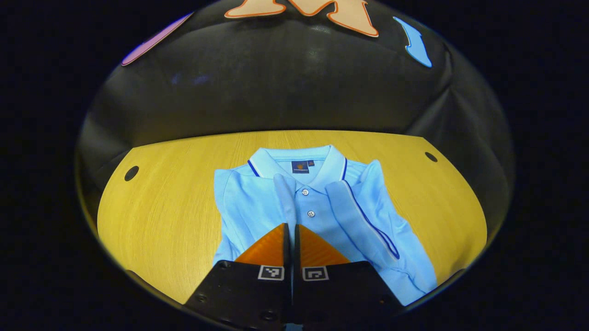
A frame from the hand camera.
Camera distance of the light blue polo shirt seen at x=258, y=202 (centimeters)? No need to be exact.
17 cm
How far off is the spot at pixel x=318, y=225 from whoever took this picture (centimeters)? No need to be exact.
15 cm
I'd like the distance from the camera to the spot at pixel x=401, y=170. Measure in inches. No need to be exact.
10 in
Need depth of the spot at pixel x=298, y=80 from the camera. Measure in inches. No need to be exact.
9 in
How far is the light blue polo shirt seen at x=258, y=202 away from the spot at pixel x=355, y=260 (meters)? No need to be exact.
0.14 m
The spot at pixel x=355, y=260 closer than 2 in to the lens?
no
